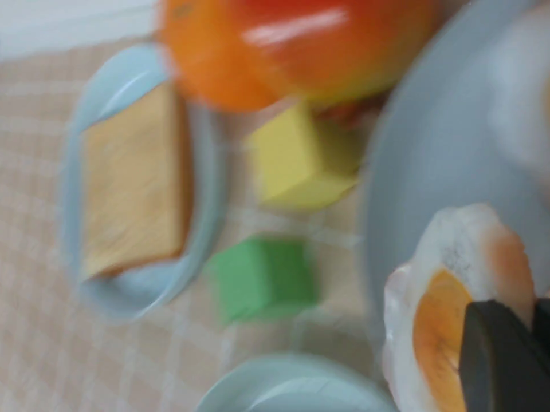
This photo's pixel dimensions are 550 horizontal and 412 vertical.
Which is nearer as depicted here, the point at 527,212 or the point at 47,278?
the point at 527,212

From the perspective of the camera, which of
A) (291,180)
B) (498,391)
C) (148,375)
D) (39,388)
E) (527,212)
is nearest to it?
(498,391)

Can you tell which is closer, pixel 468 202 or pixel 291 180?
pixel 468 202

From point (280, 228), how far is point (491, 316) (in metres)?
0.206

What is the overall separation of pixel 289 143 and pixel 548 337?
0.551 ft

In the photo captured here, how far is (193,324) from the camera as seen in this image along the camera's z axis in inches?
14.00

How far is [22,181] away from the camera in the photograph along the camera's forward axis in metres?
0.610

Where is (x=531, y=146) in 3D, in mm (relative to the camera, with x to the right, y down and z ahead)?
(95, -22, 188)

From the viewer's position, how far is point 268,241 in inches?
10.23

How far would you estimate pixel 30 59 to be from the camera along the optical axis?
66.0cm

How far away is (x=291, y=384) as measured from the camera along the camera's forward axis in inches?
10.64

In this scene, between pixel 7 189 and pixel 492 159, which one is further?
pixel 7 189

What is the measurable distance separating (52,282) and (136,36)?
0.795ft

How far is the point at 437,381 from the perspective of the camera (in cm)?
14.9

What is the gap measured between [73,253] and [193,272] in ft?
0.490

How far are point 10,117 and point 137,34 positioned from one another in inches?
12.26

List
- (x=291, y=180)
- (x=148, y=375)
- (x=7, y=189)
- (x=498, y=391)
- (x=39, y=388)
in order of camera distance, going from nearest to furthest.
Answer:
(x=498, y=391), (x=291, y=180), (x=148, y=375), (x=39, y=388), (x=7, y=189)

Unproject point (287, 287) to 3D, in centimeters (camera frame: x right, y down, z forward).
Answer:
(0.6, 4.0, 25.4)

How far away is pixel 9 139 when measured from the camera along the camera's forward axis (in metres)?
0.668

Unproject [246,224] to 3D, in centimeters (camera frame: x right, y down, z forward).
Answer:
(-1.8, 1.1, 31.8)

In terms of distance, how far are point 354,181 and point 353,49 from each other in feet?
0.233

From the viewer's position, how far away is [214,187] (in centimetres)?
32.1

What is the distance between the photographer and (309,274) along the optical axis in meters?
0.268
